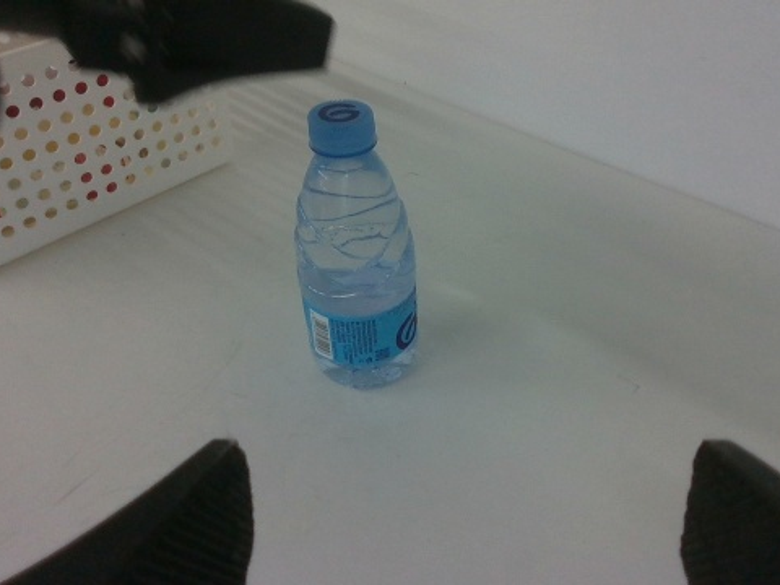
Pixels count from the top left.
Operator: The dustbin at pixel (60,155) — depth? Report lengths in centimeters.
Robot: ~51.4 cm
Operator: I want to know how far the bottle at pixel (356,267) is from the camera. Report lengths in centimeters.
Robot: ~37.7 cm
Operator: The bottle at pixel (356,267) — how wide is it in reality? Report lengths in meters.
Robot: ~0.062 m
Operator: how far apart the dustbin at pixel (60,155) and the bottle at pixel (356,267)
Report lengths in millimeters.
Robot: ~272 mm
